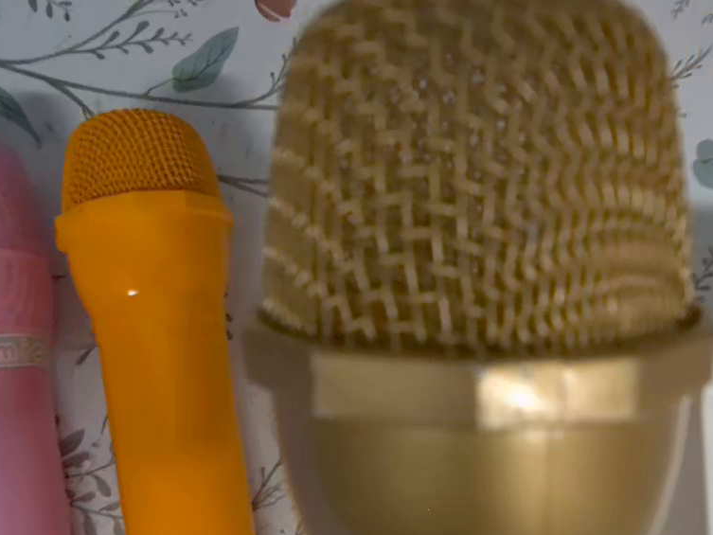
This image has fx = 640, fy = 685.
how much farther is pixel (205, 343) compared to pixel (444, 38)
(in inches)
6 inches
